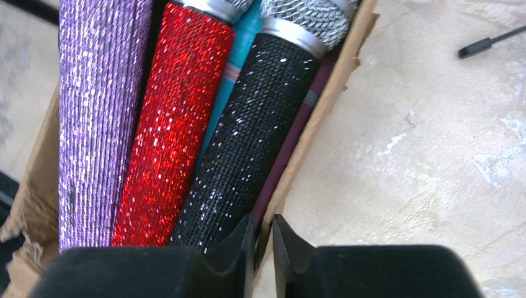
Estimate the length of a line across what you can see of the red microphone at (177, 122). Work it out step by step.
Physical span ≈ 3.5 cm
Edge pixels: (141, 111), (205, 131)
Apparent span = √((205 - 141)² + (131 - 111)²) = 67 px
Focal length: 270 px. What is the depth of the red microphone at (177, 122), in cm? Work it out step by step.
Depth = focal length × physical span / apparent span = 270 × 3.5 / 67 = 14.1 cm
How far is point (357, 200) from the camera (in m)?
0.251
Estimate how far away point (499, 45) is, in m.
0.223
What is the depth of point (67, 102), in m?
0.146
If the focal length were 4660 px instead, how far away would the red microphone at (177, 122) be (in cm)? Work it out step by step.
Depth = focal length × physical span / apparent span = 4660 × 3.5 / 67 = 243.4 cm
